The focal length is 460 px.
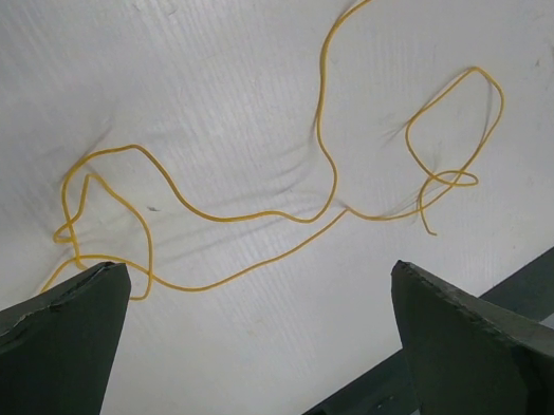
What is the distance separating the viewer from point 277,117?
266 millimetres

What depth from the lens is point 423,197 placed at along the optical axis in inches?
14.21

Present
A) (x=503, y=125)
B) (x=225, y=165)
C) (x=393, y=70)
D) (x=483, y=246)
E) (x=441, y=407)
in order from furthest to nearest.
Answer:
(x=483, y=246)
(x=503, y=125)
(x=393, y=70)
(x=225, y=165)
(x=441, y=407)

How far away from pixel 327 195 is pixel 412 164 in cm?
7.3

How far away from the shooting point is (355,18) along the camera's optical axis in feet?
0.852

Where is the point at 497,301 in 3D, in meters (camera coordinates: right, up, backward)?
(0.240, -0.103, -0.503)

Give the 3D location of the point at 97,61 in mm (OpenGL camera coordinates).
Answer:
(-82, 67, -208)

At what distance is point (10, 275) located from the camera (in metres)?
0.234

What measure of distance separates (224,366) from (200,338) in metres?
0.042

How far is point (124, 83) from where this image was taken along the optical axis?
0.712 ft

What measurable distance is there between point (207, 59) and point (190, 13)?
0.077 feet

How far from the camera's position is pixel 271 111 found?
26.2 cm

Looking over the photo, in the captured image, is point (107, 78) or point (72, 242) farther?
point (72, 242)

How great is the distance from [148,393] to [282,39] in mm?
253

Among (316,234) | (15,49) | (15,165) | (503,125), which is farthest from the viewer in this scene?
(503,125)

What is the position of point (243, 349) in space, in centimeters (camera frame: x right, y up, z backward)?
(-2.5, -10.7, -34.5)

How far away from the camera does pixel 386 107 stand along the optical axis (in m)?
0.300

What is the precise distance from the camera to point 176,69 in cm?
22.6

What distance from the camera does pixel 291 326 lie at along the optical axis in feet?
1.177

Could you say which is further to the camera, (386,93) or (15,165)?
(386,93)

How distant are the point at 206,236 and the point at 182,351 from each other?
0.093 metres

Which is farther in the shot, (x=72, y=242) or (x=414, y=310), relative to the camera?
(x=72, y=242)
